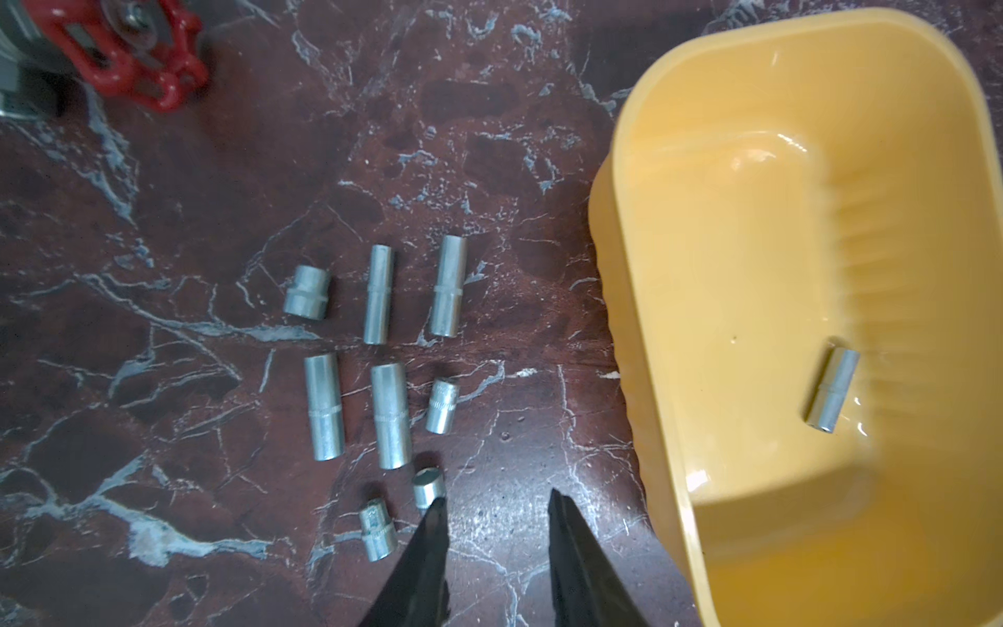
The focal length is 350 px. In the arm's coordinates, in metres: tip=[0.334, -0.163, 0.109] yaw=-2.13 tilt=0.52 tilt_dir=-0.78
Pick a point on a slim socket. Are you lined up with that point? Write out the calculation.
Slim socket: at (392, 419)
Where the gripper would land: (479, 419)
Error right in the image ≈ -0.043 m
Error up in the image ≈ 0.005 m
Image right, in the arm's axes = (cos(yaw), sin(yaw)) = (cos(-2.13), sin(-2.13)) = (-0.531, -0.848)
Image up, in the arm's axes = (-sin(yaw), cos(yaw)) = (0.848, -0.531)
Move = error right * image right + error up * image up = -0.043 * (-0.531, -0.848) + 0.005 * (0.848, -0.531) = (0.027, 0.034) m
Goal = tip + move = (0.334, -0.163) + (0.027, 0.034) = (0.361, -0.129) m
Length of the move = sqrt(0.027^2 + 0.034^2) = 0.043 m
Lined up (within 0.02 m)? 0.043 >= 0.02, so no
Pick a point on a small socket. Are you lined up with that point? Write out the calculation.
Small socket: at (444, 397)
Where the gripper would land: (479, 419)
Error right in the image ≈ -0.018 m
Error up in the image ≈ 0.014 m
Image right, in the arm's axes = (cos(yaw), sin(yaw)) = (cos(-2.13), sin(-2.13)) = (-0.531, -0.848)
Image up, in the arm's axes = (-sin(yaw), cos(yaw)) = (0.848, -0.531)
Move = error right * image right + error up * image up = -0.018 * (-0.531, -0.848) + 0.014 * (0.848, -0.531) = (0.021, 0.008) m
Goal = tip + move = (0.334, -0.163) + (0.021, 0.008) = (0.355, -0.155) m
Length of the move = sqrt(0.021^2 + 0.008^2) = 0.022 m
Lined up (within 0.02 m)? 0.022 >= 0.02, so no
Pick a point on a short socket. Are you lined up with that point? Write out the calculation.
Short socket: at (308, 290)
Where the gripper would land: (479, 419)
Error right in the image ≈ -0.082 m
Error up in the image ≈ 0.063 m
Image right, in the arm's axes = (cos(yaw), sin(yaw)) = (cos(-2.13), sin(-2.13)) = (-0.531, -0.848)
Image up, in the arm's axes = (-sin(yaw), cos(yaw)) = (0.848, -0.531)
Move = error right * image right + error up * image up = -0.082 * (-0.531, -0.848) + 0.063 * (0.848, -0.531) = (0.097, 0.036) m
Goal = tip + move = (0.334, -0.163) + (0.097, 0.036) = (0.431, -0.127) m
Length of the move = sqrt(0.097^2 + 0.036^2) = 0.103 m
Lined up (within 0.02 m)? 0.103 >= 0.02, so no
